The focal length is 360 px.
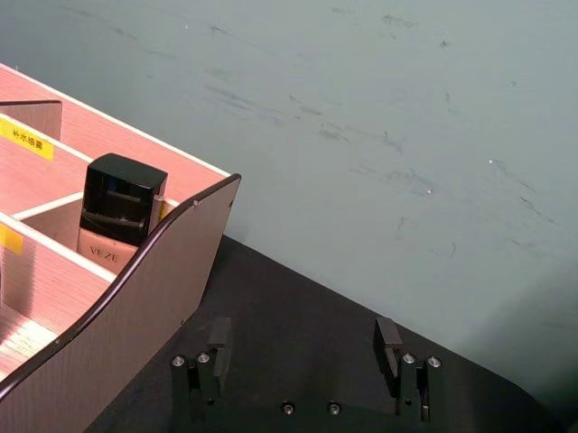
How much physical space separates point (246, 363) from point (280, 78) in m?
0.28

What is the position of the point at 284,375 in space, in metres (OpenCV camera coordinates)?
(-0.002, 0.132, 0.294)

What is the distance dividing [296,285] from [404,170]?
0.17m

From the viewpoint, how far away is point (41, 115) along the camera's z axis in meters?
0.28

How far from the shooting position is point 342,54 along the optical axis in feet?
1.15

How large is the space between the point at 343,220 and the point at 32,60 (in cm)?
46.1

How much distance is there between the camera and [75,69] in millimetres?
453

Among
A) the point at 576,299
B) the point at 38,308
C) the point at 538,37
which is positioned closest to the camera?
the point at 38,308

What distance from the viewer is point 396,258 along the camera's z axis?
1.332 feet

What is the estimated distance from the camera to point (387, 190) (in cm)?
38.3

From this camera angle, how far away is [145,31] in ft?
1.33

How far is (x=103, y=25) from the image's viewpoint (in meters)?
0.42

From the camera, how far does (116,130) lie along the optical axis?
28.2cm

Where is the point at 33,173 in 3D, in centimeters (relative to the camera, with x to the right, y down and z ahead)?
(-18.2, -3.1, 25.3)

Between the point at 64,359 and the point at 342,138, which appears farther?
the point at 342,138

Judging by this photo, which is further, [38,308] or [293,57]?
[293,57]

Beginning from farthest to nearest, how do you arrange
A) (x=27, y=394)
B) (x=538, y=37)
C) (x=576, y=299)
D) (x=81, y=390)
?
(x=576, y=299) → (x=538, y=37) → (x=81, y=390) → (x=27, y=394)

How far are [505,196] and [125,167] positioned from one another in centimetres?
34.1

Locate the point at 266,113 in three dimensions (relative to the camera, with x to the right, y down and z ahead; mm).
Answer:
(-22, -115, 394)

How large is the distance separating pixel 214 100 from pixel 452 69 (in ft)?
0.82

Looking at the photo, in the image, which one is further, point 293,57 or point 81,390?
point 293,57

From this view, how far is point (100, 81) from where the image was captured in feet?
1.47
